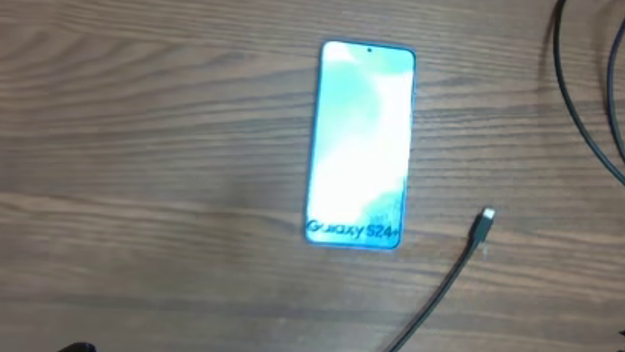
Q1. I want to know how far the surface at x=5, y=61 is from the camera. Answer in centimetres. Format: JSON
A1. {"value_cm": 38.1}

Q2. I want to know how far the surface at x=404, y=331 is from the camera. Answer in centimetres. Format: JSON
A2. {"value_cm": 38.6}

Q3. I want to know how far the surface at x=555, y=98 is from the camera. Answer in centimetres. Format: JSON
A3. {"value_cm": 40.1}

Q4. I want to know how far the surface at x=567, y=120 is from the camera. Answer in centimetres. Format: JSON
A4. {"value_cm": 40.0}

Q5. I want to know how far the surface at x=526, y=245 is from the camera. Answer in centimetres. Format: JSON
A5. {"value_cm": 39.3}

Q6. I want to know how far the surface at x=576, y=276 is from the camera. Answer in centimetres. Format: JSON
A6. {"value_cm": 39.4}

